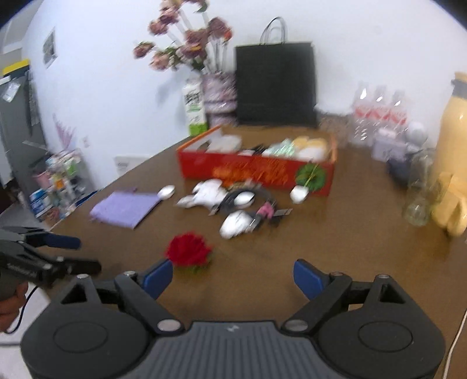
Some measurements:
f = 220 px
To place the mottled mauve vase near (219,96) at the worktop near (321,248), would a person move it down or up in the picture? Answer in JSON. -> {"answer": "down"}
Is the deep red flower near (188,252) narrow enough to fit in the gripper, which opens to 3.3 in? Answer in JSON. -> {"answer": true}
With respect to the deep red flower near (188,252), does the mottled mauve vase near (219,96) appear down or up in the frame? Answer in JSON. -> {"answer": "up"}
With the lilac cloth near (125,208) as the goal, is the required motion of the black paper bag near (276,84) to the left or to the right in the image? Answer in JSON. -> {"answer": "left"}
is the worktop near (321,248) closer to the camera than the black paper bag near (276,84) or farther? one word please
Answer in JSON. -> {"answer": "closer"}
